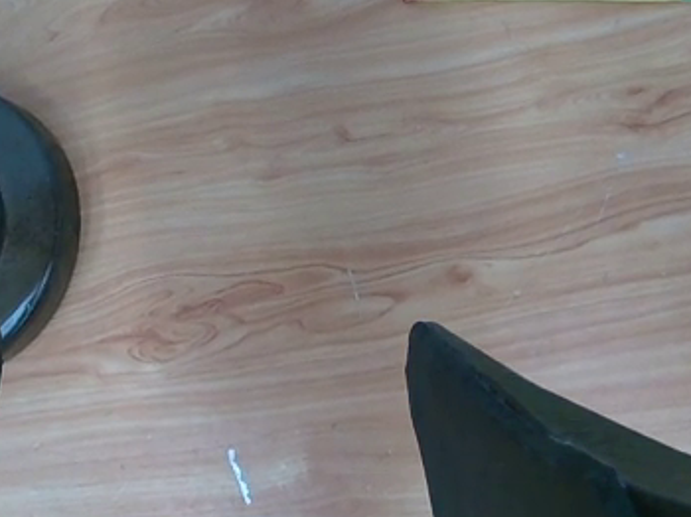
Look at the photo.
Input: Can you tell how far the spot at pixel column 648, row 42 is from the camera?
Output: 34.8 centimetres
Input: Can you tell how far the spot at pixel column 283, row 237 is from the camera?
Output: 36.3 centimetres
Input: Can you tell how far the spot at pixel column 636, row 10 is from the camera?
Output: 34.9 centimetres
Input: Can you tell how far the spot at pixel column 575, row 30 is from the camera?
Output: 35.3 centimetres
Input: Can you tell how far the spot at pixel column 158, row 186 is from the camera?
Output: 37.6 centimetres
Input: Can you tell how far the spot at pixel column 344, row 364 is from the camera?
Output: 35.3 centimetres
